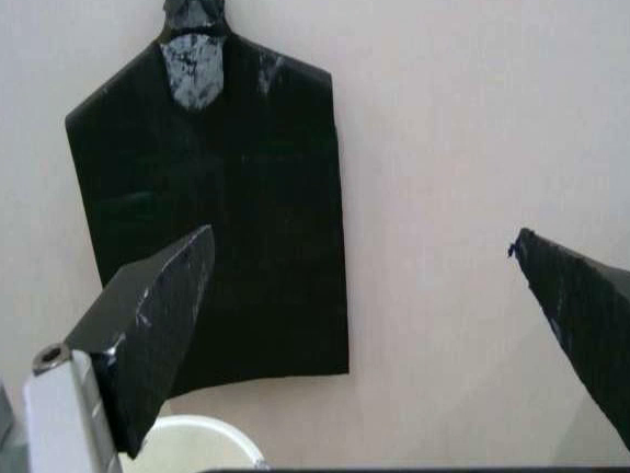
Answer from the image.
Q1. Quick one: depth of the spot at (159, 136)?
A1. 41.6 cm

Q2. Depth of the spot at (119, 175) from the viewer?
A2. 42.0 cm

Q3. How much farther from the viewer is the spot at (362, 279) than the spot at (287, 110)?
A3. 8.2 cm

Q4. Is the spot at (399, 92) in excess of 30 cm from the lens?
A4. Yes

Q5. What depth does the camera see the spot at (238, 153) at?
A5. 42.7 cm

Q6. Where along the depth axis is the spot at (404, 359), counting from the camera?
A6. 52.0 cm

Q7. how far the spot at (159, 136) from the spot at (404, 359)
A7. 39.7 cm

